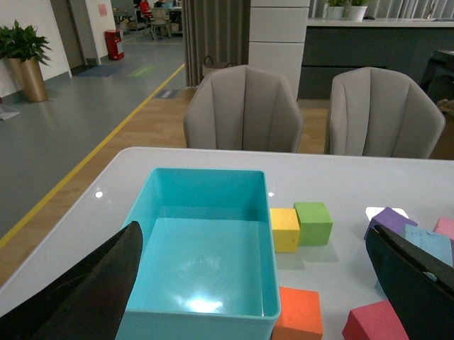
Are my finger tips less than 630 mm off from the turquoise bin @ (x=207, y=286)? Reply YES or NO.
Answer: YES
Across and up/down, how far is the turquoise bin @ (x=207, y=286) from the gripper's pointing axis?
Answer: 41 mm to the left, then 337 mm down
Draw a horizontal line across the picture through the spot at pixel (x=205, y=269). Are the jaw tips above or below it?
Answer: above
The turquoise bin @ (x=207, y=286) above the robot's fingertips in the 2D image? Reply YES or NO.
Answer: NO
